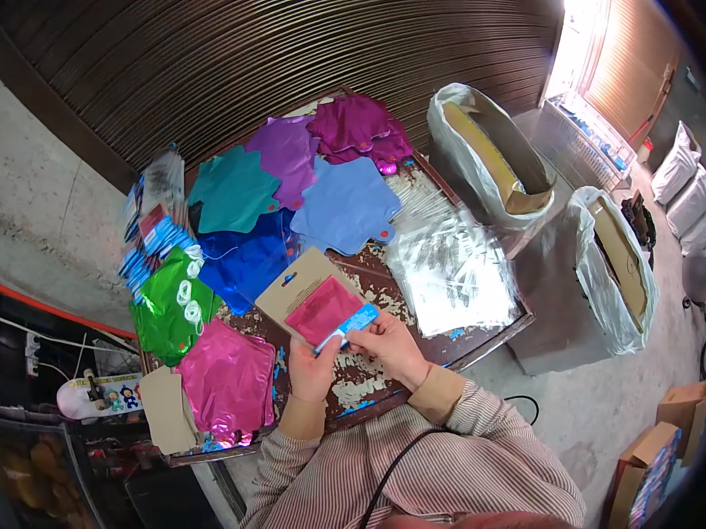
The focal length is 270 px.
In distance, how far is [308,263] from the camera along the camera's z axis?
0.356 meters

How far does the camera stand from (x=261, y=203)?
0.609 meters

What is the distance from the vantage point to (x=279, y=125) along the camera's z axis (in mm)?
721

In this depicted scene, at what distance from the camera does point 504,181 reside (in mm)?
670

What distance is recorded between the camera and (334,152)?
0.642 meters

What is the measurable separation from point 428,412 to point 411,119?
45.46 inches

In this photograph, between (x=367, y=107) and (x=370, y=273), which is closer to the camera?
(x=370, y=273)

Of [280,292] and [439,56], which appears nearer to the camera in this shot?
[280,292]

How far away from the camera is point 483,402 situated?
33.4cm

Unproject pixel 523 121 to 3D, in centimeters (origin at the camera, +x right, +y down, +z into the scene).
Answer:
(129.7, -104.3, 151.8)

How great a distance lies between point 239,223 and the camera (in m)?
0.590

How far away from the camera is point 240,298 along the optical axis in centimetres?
54.2

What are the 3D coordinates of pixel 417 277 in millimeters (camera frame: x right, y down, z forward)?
(121, 24, 500)

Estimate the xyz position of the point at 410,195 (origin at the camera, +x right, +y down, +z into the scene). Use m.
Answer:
(0.127, -0.149, 0.571)

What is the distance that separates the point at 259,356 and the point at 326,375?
0.592 ft

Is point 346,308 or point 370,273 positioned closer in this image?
point 346,308

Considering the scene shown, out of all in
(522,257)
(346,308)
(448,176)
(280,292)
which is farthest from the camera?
(448,176)

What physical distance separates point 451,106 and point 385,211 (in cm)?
56.3

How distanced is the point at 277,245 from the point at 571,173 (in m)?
1.730

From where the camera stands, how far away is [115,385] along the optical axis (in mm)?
716

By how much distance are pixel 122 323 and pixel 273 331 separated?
0.787 meters

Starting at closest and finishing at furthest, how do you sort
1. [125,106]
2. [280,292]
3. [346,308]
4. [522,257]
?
[280,292]
[346,308]
[125,106]
[522,257]

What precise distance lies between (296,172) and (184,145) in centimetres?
45.9
